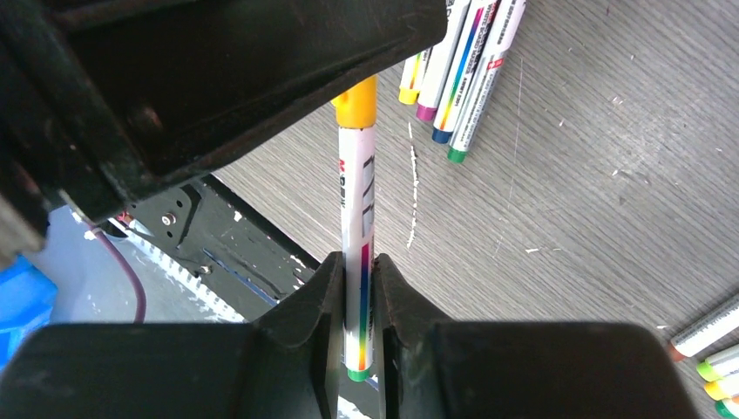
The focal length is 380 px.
Query: Given the point at 363,171 and the point at 478,176, return the one closer to the camera.
Result: point at 363,171
Query: does the point at 450,344 sit closer to the lens than the point at 552,249 does
Yes or no?
Result: yes
Query: depth from camera for the point at 475,294
In m, please. Just the number.
Result: 0.239
Query: If I'm looking through this camera, how far away is the point at 98,216 in m? Just the number.
Result: 0.052
Query: What distance separates the point at 312,170 from the point at 475,294 in m? Just the number.
Result: 0.130
Query: What is the distance between the camera and the point at 312,170 in m? Just the number.
Result: 0.242
